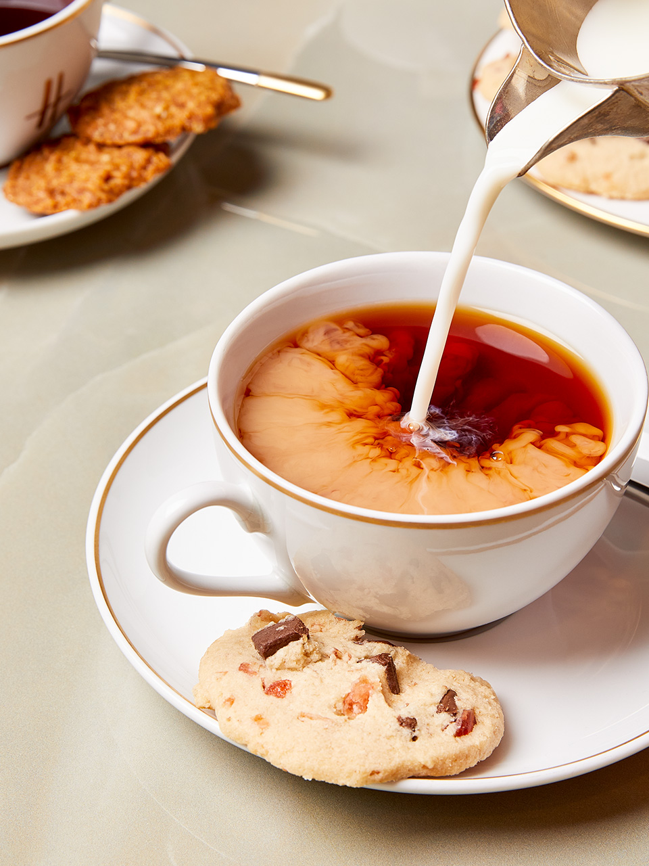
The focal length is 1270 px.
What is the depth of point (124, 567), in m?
0.290
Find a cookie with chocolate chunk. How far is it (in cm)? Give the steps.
Pixel: (345, 701)
Edges: (199, 670), (500, 738)
Apparent size = √((500 - 199)² + (738 - 670)²) = 309 px
Physical size ≈ 6.1 cm
Depth = focal length × physical size / apparent size = 1270 × 6.1 / 309 = 25.1 cm
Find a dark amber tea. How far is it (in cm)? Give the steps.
Pixel: (472, 413)
Edges: (241, 402), (608, 421)
Apparent size = √((608 - 241)² + (421 - 402)²) = 367 px
Physical size ≈ 8.8 cm
Depth = focal length × physical size / apparent size = 1270 × 8.8 / 367 = 30.5 cm
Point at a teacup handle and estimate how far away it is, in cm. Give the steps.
Pixel: (213, 582)
Edges: (158, 507), (305, 603)
Apparent size = √((305 - 158)² + (603 - 507)²) = 176 px
Physical size ≈ 3.7 cm
Depth = focal length × physical size / apparent size = 1270 × 3.7 / 176 = 26.7 cm
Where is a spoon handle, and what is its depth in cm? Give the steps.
Pixel: (230, 73)
Edges: (97, 52), (332, 92)
Apparent size = √((332 - 97)² + (92 - 52)²) = 238 px
Physical size ≈ 8.2 cm
Depth = focal length × physical size / apparent size = 1270 × 8.2 / 238 = 43.8 cm
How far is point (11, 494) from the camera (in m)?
0.343
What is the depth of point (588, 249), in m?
0.415
